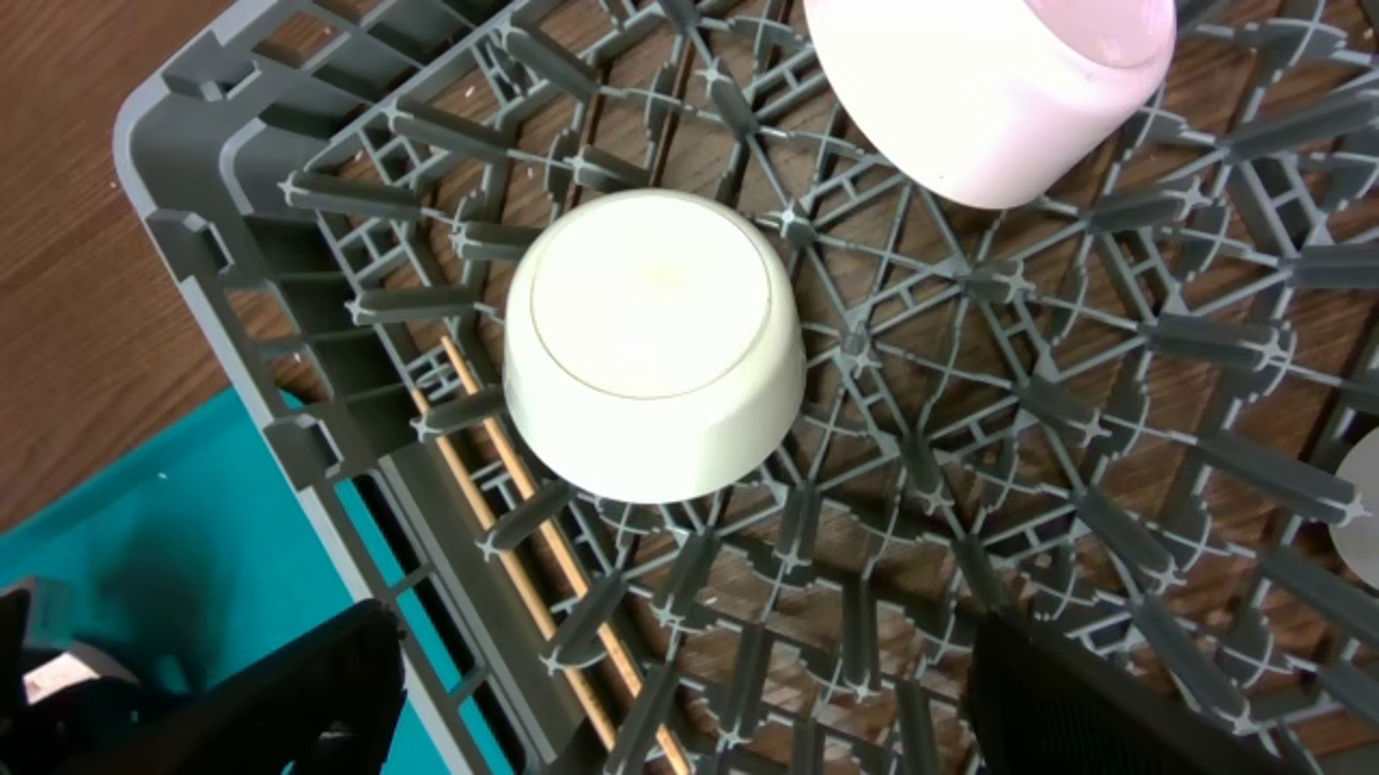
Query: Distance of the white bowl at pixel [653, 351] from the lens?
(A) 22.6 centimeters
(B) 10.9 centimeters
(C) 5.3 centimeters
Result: A
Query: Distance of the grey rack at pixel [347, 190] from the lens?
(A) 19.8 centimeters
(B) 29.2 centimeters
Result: B
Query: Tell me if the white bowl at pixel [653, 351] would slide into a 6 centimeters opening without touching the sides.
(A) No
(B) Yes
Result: A
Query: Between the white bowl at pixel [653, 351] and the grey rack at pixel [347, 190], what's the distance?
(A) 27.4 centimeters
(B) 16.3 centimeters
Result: B
